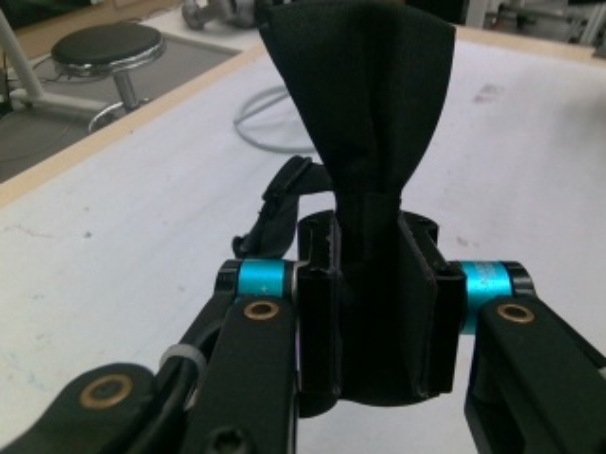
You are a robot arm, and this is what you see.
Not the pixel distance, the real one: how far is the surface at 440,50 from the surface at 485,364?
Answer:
6.3 centimetres.
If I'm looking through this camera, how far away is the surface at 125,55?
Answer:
117.4 centimetres.
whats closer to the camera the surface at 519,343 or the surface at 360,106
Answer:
The surface at 519,343.
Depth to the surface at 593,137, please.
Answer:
38.0 centimetres.
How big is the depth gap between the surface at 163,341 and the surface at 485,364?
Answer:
18.5 centimetres.
